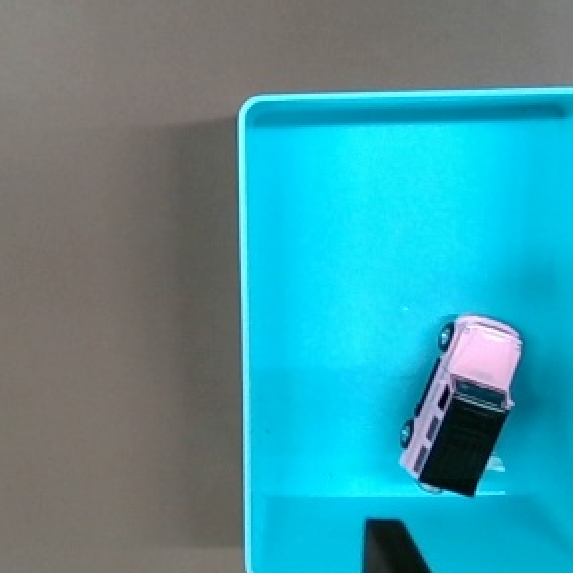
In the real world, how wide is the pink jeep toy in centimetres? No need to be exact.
6
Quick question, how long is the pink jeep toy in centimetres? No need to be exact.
13
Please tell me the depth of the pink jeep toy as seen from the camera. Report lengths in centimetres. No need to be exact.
54
